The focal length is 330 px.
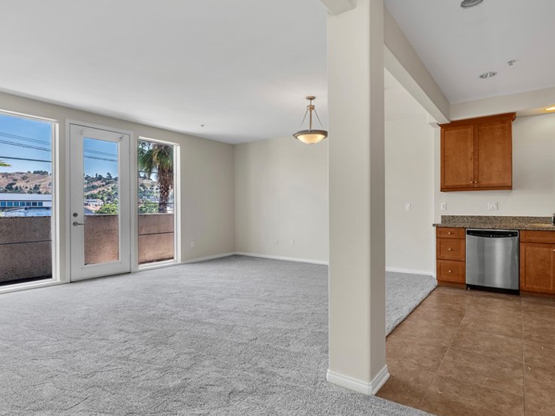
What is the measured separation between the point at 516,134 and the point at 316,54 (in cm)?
321

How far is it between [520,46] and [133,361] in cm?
419

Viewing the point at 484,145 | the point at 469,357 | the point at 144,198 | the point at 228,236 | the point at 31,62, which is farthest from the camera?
the point at 228,236

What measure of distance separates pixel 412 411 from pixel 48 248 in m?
5.97

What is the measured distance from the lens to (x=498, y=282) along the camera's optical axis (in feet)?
13.5

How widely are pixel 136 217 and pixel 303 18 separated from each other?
4601mm

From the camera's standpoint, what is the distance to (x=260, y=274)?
5.64 metres

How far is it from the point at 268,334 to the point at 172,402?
111 centimetres

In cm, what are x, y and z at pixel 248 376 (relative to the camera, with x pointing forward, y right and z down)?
(224, -18, 111)

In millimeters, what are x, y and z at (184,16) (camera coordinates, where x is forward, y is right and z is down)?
(2682, -719, -1511)

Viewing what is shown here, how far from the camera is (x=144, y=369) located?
2.40m

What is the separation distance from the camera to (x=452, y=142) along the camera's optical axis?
463 cm

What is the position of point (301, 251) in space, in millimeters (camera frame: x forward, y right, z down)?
(7005, 534, 916)

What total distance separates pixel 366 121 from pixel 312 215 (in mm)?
4964

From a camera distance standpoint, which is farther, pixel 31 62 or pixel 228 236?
pixel 228 236

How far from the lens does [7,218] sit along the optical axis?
5.31 metres

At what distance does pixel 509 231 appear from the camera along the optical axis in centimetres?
405

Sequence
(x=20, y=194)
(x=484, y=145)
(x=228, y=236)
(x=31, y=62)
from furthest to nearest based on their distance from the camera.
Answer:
1. (x=228, y=236)
2. (x=20, y=194)
3. (x=484, y=145)
4. (x=31, y=62)

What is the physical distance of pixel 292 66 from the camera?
11.7 ft

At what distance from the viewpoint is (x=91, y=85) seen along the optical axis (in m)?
4.22

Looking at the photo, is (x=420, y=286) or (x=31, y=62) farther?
(x=420, y=286)

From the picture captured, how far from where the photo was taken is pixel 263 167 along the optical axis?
296 inches
